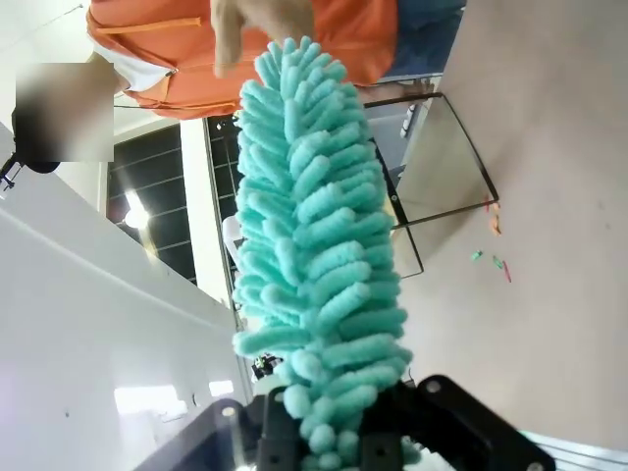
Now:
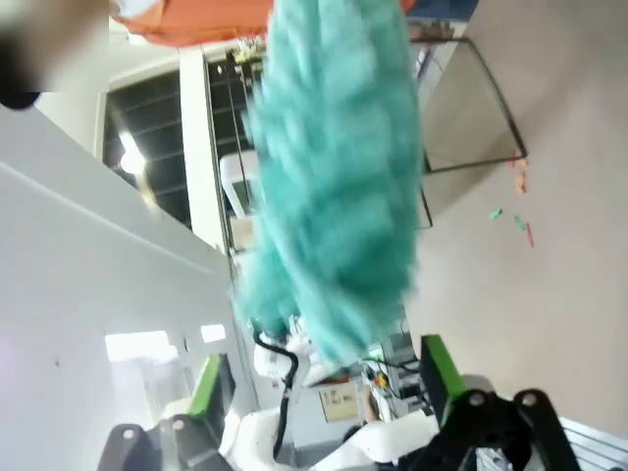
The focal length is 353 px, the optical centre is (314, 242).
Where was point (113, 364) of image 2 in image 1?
[122, 417]
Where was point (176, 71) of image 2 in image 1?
[177, 125]
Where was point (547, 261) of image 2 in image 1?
[524, 294]
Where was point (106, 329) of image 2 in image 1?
[114, 381]
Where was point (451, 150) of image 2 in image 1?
[434, 199]
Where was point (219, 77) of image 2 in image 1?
[219, 132]
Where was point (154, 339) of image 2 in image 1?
[162, 392]
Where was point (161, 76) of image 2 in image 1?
[163, 130]
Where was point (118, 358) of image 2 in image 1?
[127, 411]
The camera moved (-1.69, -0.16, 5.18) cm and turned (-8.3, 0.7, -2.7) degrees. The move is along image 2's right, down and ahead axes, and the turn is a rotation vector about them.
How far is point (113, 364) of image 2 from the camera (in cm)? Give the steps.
Match in image 1: (122, 417)
Lens distortion: too large to triangulate
Depth ≈ 211.8 cm
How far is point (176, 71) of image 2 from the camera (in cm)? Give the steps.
Match in image 1: (177, 125)
Lens distortion: too large to triangulate
Depth ≈ 530.6 cm
